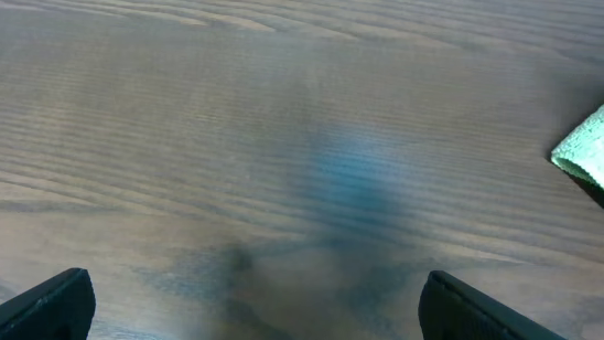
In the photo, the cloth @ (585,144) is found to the right of the gripper.
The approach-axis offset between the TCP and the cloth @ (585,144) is 14 cm.
